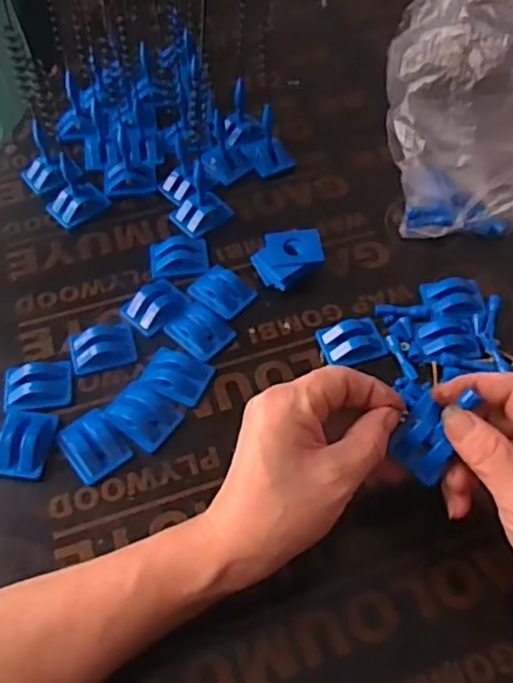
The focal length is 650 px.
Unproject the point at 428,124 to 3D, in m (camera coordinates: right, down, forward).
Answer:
(0.130, -0.164, 0.489)

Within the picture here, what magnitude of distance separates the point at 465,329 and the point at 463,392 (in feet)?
0.45

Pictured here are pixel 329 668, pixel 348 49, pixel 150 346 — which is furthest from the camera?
pixel 348 49

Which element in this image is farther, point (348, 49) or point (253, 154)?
point (348, 49)

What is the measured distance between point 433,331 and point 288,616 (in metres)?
0.22

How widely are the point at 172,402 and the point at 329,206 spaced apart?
0.22m

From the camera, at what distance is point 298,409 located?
31.8 cm

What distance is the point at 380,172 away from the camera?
0.57 metres

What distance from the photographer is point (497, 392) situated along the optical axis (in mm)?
341

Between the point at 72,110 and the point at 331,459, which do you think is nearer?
the point at 331,459

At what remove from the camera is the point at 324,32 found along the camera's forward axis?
69.9 centimetres

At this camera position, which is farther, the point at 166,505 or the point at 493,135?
the point at 493,135

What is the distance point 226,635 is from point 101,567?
0.09 meters

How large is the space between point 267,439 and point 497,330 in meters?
0.24

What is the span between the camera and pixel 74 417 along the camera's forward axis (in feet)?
1.44

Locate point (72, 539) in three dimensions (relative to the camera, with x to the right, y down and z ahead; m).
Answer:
(-0.110, 0.118, 0.393)

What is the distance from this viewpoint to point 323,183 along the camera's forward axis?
0.57 m

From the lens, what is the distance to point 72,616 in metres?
0.31

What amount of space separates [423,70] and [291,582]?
0.37m

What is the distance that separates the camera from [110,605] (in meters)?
0.31

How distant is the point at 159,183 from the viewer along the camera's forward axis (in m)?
0.56

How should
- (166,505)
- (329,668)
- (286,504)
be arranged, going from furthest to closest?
(166,505) → (329,668) → (286,504)

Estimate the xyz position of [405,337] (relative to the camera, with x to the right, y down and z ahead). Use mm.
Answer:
(107, -3, 468)
